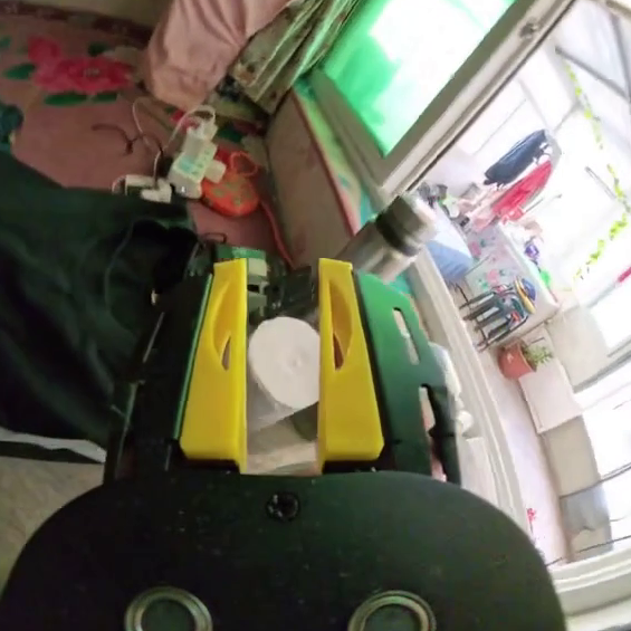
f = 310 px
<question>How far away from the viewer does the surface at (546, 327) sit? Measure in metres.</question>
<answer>3.39 m</answer>
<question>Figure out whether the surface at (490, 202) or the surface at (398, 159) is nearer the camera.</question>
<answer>the surface at (398, 159)</answer>
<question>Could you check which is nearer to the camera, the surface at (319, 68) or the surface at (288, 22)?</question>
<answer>the surface at (288, 22)</answer>
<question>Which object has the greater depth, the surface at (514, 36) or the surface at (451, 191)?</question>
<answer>the surface at (451, 191)</answer>
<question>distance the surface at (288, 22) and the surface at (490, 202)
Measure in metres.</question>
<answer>2.68 m</answer>
